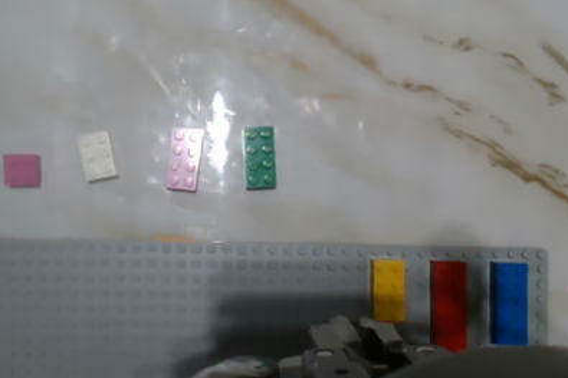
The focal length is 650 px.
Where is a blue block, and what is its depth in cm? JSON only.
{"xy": [506, 273], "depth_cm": 34.5}
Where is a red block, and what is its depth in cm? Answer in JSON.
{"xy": [449, 272], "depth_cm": 34.7}
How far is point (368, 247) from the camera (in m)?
0.347
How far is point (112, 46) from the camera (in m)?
0.346
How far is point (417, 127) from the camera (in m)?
0.352
